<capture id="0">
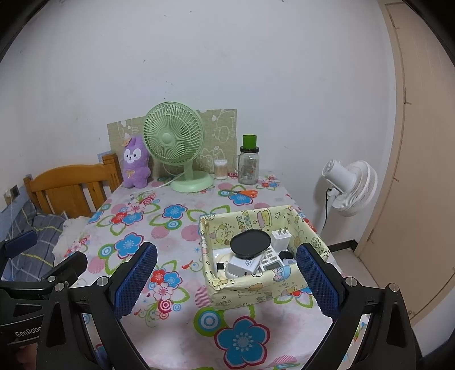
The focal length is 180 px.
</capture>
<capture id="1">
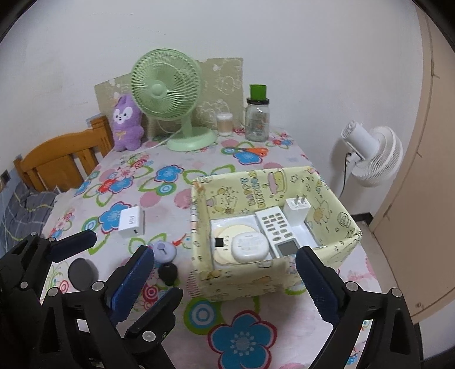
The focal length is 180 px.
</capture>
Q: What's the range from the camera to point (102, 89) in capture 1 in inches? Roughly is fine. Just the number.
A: 21
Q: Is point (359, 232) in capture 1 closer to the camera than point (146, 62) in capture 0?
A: yep
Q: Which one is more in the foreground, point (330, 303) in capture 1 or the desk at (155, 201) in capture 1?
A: point (330, 303) in capture 1
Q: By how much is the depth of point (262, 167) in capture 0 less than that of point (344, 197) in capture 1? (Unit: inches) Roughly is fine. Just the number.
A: 8
